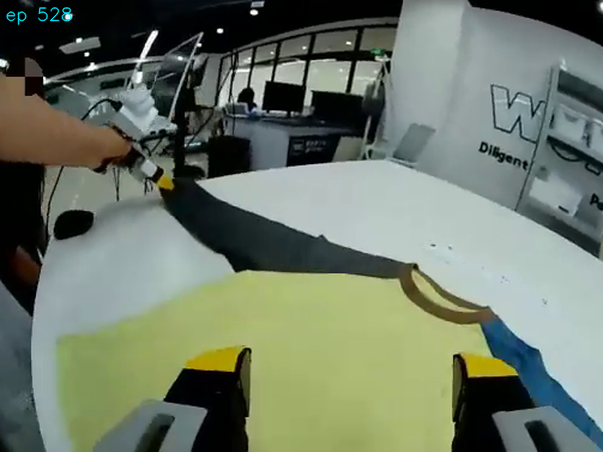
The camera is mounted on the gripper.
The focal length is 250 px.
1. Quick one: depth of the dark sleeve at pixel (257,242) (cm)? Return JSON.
{"answer_cm": 34.9}
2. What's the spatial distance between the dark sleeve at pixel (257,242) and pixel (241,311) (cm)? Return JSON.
{"answer_cm": 13.0}
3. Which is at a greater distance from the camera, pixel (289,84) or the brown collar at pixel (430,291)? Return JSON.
{"answer": "pixel (289,84)"}
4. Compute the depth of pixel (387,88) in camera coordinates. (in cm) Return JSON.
{"answer_cm": 212.9}
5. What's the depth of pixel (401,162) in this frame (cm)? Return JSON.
{"answer_cm": 200.1}
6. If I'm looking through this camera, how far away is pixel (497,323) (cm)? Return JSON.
{"answer_cm": 21.6}
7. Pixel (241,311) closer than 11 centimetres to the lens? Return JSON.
{"answer": false}
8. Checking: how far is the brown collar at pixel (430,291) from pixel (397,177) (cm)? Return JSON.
{"answer_cm": 58.7}
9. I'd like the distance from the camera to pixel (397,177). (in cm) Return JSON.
{"answer_cm": 78.3}
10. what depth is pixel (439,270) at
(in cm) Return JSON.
{"answer_cm": 32.5}
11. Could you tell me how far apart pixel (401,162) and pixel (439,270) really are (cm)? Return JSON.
{"answer_cm": 189.9}
